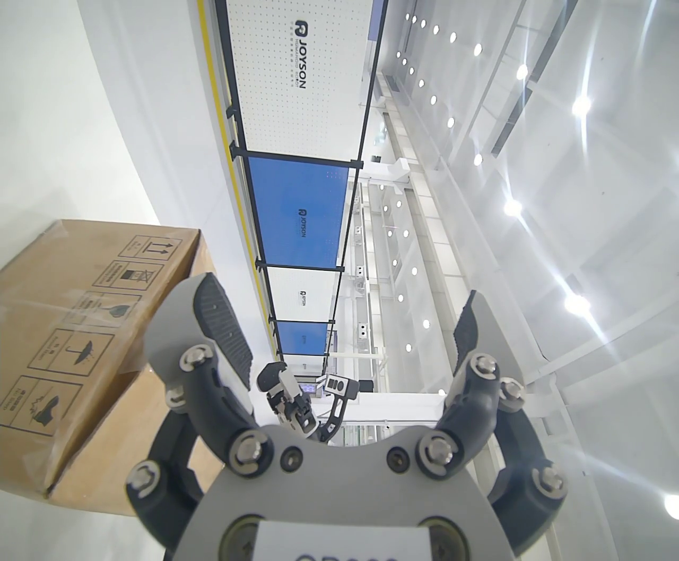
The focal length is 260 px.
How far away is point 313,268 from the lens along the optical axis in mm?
3465

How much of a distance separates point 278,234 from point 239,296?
0.851 metres

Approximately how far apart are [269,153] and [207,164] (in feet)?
2.133

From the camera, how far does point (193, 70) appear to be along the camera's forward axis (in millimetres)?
1468

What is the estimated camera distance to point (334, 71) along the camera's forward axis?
5.891ft

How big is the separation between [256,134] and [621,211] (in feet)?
18.106

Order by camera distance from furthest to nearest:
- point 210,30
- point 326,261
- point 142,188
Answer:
point 326,261, point 210,30, point 142,188

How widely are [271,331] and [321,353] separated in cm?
138.3

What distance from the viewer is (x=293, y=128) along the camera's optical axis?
6.932 ft

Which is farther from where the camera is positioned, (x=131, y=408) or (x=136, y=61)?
(x=136, y=61)

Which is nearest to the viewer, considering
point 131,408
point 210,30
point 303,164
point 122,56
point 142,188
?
point 131,408

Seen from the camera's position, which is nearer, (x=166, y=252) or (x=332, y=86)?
(x=166, y=252)

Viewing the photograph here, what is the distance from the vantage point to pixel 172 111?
1318 millimetres

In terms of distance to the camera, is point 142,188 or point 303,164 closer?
point 142,188

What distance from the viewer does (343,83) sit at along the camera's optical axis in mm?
1857

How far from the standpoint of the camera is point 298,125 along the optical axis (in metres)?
2.094

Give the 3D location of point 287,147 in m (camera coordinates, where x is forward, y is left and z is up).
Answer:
(2.243, 0.528, 1.193)

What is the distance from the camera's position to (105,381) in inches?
6.26

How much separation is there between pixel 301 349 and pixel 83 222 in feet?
17.366

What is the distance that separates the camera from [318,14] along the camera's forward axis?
60.21 inches

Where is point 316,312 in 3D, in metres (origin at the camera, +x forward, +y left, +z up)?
(4.268, 0.491, -0.539)

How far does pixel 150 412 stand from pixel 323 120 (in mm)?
2354

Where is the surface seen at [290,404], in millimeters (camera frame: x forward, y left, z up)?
(413, 91, -204)
